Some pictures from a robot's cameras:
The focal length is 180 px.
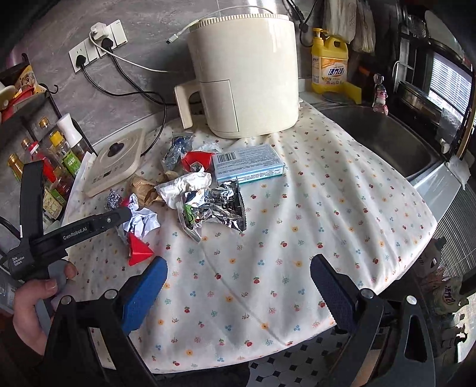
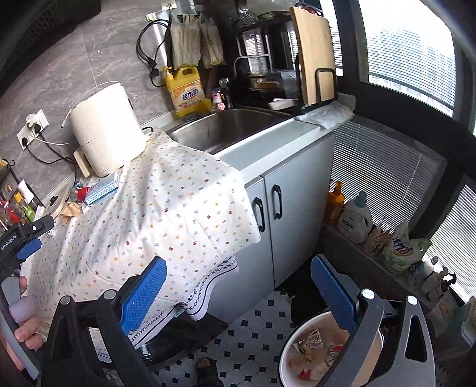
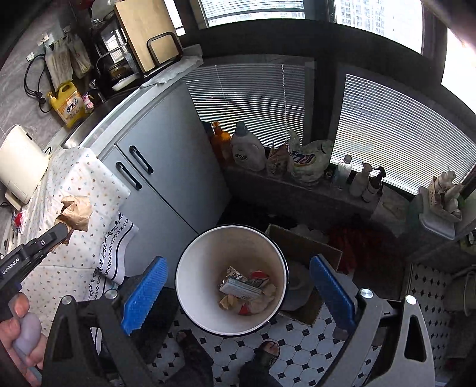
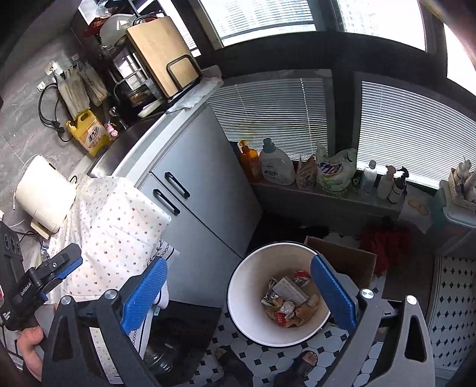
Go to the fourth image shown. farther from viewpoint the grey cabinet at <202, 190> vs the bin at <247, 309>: grey cabinet
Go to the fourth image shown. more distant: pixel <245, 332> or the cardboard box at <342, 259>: cardboard box at <342, 259>
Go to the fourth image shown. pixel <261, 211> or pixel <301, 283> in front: pixel <301, 283>
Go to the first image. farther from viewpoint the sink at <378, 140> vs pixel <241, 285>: sink at <378, 140>
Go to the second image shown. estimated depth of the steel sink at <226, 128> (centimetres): 69
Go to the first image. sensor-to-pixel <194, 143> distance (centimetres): 37
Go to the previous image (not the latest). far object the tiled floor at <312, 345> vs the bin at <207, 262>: tiled floor
